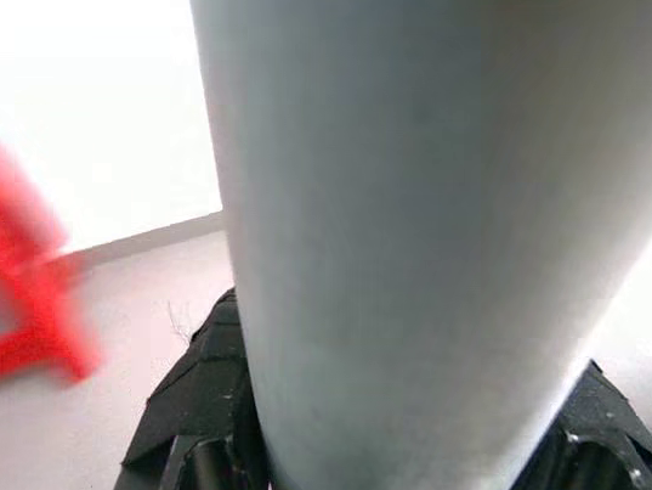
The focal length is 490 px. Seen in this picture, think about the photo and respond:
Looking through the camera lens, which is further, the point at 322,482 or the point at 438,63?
the point at 322,482

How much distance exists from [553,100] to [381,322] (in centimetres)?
2.6

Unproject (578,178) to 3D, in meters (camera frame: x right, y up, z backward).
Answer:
(0.023, 0.006, -0.044)

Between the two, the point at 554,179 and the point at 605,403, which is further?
the point at 605,403

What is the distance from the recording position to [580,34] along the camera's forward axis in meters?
0.04

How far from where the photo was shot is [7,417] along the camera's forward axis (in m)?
0.91

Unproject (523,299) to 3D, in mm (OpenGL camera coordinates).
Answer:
(20, -5, -48)

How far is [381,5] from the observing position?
1.58 inches

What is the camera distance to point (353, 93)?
0.04 metres

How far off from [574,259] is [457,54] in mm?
23

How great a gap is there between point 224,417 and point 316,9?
0.05 m

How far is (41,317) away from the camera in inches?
34.69

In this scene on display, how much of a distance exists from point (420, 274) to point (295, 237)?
1.3cm

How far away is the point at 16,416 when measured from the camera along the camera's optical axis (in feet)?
3.00

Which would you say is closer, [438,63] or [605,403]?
[438,63]

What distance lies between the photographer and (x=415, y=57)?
0.04 meters

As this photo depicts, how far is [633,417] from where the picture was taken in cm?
6.7

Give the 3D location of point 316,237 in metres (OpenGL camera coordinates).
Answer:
(-0.001, 0.001, -0.048)

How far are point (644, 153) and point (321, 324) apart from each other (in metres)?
0.04

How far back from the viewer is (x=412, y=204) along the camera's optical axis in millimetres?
45
